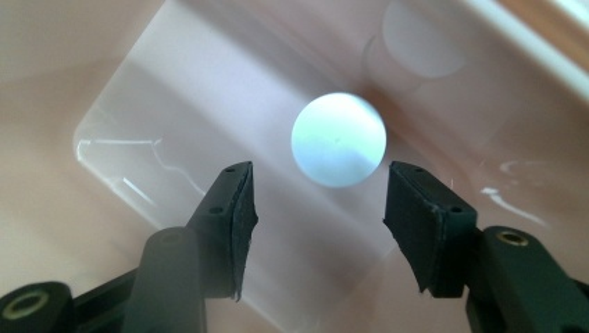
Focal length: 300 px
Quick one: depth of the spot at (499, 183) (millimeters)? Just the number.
179
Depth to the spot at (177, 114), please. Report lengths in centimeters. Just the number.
19.0
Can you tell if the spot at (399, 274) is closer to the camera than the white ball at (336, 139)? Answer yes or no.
No.
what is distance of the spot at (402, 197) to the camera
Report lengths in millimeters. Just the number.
91
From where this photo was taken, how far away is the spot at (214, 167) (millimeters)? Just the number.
192
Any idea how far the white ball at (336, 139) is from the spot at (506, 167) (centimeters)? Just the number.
11.9
